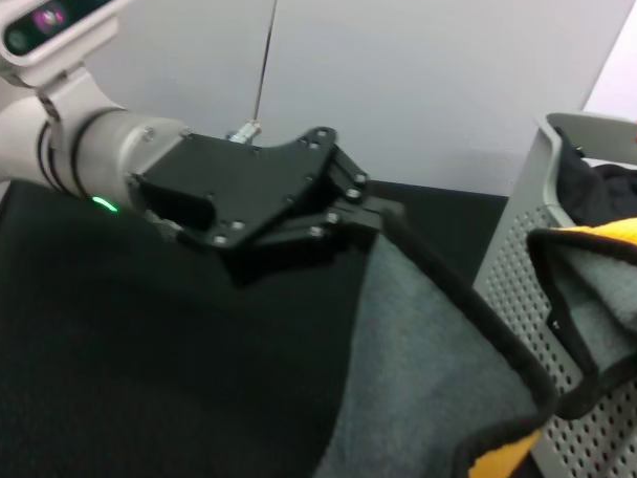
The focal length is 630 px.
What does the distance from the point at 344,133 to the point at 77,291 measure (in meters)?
0.352

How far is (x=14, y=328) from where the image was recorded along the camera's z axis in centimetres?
46.3

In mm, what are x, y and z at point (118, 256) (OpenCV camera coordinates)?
(-168, 15, 537)

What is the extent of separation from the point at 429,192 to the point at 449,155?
0.062m

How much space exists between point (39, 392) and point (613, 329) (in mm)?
361

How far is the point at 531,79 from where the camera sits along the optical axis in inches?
28.93

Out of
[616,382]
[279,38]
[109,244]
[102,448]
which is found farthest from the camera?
[279,38]

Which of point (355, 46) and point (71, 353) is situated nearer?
point (71, 353)

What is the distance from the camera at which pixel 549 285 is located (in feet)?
1.277

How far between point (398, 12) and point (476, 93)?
0.449ft

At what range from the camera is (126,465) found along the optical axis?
0.410 metres

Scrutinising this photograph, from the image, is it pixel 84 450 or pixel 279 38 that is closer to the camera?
pixel 84 450

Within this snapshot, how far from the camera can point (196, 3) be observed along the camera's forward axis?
2.025 feet

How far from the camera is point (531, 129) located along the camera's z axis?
76.4cm

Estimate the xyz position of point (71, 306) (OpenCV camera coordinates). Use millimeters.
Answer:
(-188, 52, 489)

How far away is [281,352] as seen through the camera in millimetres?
504

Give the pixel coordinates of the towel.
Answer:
[429, 371]

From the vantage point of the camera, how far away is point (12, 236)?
526 millimetres
